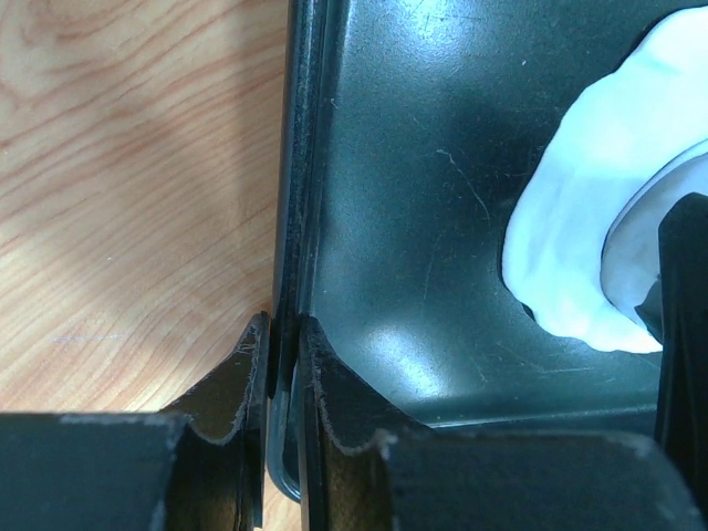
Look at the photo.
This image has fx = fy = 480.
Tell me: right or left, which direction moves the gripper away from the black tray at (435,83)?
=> left
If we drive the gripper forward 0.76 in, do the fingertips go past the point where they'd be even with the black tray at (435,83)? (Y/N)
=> N
